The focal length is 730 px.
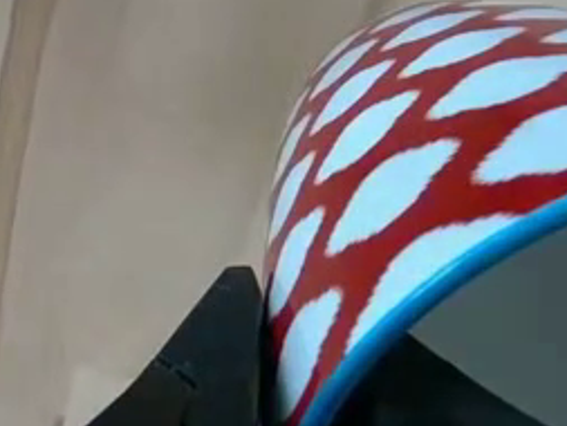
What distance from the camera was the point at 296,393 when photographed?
0.236ft

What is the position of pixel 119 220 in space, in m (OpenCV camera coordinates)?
(-0.054, 0.002, 0.234)

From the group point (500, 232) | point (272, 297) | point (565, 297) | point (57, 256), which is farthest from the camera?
point (57, 256)

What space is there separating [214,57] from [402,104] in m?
0.14

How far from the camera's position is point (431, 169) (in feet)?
0.24

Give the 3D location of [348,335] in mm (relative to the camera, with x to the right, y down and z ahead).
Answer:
(6, 11, 68)

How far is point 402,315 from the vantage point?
6.4 cm

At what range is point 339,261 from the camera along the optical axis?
7.6cm

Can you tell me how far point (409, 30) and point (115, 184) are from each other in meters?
0.14

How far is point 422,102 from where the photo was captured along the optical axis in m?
0.09

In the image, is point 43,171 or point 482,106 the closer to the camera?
point 482,106

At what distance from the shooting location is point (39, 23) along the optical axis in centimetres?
21.6

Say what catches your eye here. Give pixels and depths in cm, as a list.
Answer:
- cup [530,142]: 6.8 cm

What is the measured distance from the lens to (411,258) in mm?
67

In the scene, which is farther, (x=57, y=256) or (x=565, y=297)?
(x=57, y=256)

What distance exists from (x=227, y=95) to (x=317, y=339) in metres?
0.16

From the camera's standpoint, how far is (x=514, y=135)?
7.0 cm

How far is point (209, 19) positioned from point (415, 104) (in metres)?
0.14
